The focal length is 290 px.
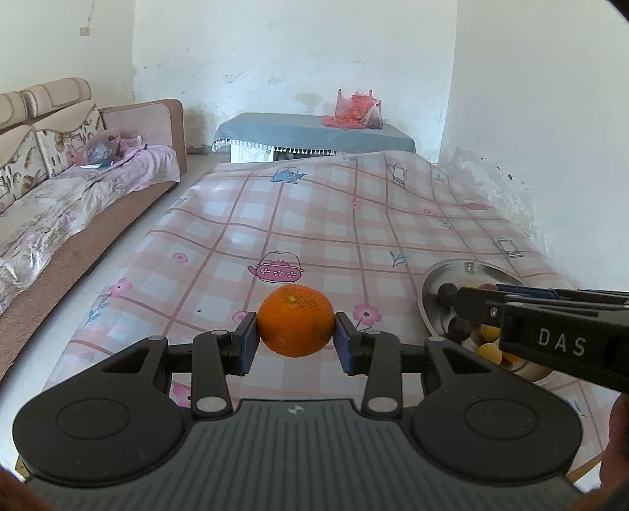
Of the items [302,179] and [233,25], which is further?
[233,25]

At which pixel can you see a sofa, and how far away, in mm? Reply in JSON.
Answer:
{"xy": [59, 197], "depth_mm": 915}

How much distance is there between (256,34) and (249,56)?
208mm

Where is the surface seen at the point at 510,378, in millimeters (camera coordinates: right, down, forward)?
(58, 35, 58)

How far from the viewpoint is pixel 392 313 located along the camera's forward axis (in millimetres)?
287

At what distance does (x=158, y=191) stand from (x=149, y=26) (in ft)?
5.964

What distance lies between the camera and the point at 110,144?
1245 mm

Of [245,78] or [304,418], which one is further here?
[245,78]

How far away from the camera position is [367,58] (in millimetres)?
1963

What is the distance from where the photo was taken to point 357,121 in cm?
189.2

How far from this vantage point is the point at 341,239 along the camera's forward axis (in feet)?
1.333

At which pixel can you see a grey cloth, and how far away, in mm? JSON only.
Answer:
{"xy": [311, 132], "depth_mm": 1673}

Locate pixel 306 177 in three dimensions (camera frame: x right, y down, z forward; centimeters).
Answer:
(1.2, -12.1, 48.6)

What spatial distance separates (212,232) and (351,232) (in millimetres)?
201

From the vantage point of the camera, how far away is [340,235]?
1.368ft

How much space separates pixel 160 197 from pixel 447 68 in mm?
2467

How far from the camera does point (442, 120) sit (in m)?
2.179

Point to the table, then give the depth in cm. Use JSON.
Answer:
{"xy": [315, 220], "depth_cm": 43.8}

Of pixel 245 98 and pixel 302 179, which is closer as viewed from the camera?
pixel 302 179

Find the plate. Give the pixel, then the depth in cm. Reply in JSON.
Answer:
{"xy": [436, 275], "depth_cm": 31.1}

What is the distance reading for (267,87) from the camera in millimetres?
2156
